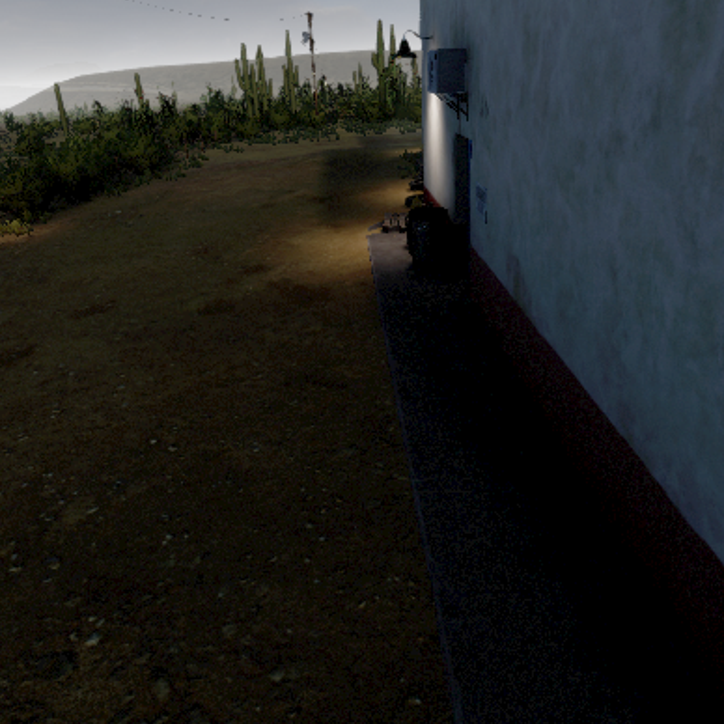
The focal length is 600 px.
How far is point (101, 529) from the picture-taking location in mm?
4725

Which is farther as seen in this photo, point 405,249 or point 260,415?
point 405,249

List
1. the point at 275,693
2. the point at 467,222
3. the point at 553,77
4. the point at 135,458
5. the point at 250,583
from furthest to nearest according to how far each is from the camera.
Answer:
1. the point at 467,222
2. the point at 135,458
3. the point at 553,77
4. the point at 250,583
5. the point at 275,693

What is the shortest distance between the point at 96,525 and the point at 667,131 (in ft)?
15.5

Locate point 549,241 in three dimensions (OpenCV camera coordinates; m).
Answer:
(1.59, -1.05, 5.04)

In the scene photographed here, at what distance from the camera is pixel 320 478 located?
515 cm

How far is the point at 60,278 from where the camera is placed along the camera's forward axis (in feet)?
34.7

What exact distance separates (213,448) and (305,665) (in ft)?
7.88

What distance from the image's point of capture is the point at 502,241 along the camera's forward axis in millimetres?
6536

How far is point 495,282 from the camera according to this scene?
23.1 ft

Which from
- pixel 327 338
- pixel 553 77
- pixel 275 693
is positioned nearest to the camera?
pixel 275 693

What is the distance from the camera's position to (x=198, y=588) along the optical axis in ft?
13.6

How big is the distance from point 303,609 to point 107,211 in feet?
51.5

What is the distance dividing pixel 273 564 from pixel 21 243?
42.3 feet

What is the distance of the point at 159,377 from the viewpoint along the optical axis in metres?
6.86

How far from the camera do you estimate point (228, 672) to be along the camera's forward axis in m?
3.61

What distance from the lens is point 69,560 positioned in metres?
4.44

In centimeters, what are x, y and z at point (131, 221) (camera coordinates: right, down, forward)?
(-597, -370, 1498)

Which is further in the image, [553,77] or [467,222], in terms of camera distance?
[467,222]

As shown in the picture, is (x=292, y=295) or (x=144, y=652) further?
(x=292, y=295)

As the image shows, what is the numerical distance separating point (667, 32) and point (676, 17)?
10 centimetres

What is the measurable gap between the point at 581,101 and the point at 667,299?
5.60 ft

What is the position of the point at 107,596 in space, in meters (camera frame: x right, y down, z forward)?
(-1.70, 1.53, 4.15)
